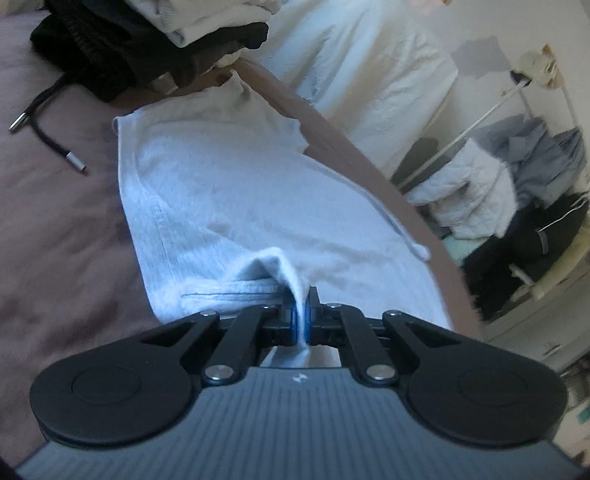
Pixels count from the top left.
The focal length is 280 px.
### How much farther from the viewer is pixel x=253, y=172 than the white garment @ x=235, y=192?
~4.4 cm

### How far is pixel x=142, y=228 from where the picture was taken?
~17.1 cm

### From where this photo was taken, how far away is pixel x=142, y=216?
~17.4 cm

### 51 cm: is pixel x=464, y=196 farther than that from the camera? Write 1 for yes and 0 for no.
1

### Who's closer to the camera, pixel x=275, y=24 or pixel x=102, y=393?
pixel x=102, y=393

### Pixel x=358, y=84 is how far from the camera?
~83.7 cm

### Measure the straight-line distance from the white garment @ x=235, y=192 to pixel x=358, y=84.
~79.0 cm

